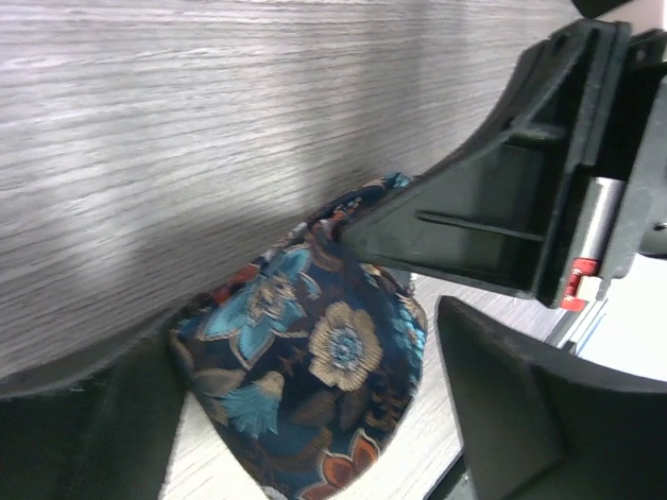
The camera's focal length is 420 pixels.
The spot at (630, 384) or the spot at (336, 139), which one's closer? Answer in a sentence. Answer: The spot at (630, 384) is closer to the camera.
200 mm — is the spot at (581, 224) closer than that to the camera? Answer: yes
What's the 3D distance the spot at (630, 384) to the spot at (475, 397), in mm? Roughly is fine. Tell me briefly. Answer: Just about 52 mm.
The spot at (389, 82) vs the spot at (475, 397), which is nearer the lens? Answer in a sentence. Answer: The spot at (475, 397) is in front.
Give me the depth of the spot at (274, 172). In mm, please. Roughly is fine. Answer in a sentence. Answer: It's roughly 167 mm from the lens.
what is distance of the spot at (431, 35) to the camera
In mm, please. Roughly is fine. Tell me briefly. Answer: Estimated at 227 mm.
